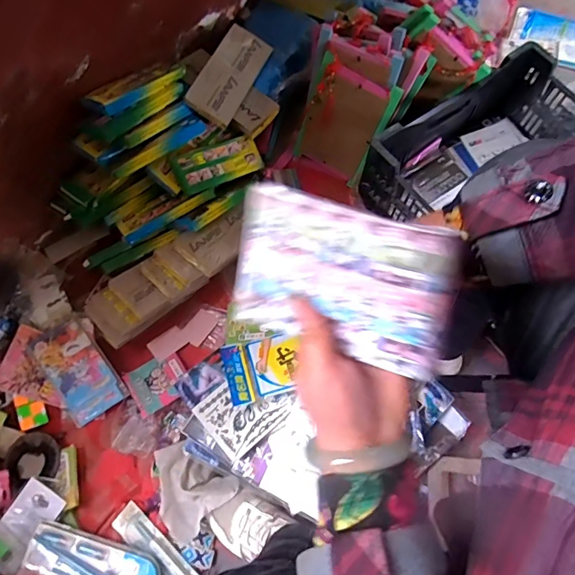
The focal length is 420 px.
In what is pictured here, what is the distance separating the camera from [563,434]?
0.800 feet

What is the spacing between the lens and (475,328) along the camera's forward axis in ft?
2.666

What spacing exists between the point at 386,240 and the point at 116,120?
621 mm

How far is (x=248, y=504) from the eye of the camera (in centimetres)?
65.3

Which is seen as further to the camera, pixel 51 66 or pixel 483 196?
pixel 51 66

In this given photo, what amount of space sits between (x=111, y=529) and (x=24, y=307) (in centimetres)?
41.2

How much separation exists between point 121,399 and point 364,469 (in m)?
0.589

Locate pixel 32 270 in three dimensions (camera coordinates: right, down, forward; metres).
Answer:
(-0.460, -0.031, 0.760)

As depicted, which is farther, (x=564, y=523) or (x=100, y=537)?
(x=100, y=537)

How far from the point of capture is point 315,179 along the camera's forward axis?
888 mm

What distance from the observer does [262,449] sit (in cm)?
65.5

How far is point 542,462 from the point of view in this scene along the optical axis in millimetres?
243

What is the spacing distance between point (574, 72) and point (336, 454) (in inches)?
46.09

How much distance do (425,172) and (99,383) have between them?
0.742 metres

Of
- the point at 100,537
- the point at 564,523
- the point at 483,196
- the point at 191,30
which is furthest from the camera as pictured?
the point at 191,30

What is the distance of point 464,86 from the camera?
0.810m

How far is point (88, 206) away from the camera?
769 mm

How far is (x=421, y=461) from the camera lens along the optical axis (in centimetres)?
70.5

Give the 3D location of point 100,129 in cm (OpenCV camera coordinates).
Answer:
(-30.6, -25.8, 69.0)

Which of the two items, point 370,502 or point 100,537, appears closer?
point 370,502

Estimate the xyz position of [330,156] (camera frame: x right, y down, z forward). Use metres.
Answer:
(0.091, -0.277, 0.888)

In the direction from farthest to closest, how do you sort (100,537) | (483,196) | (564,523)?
(100,537) > (483,196) > (564,523)

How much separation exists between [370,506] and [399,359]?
3.57 inches
